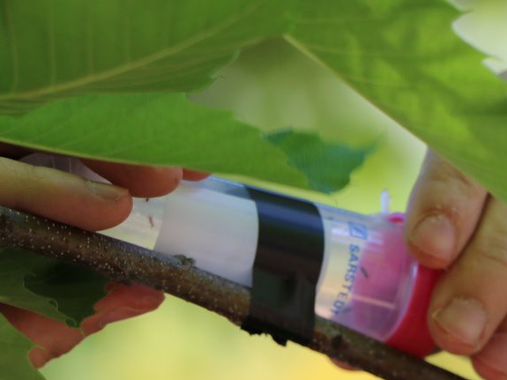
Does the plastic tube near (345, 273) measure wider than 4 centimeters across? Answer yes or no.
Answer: no
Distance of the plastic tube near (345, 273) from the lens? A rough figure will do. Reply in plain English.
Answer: It's 32 centimeters away.
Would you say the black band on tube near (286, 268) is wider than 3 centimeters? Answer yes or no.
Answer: no
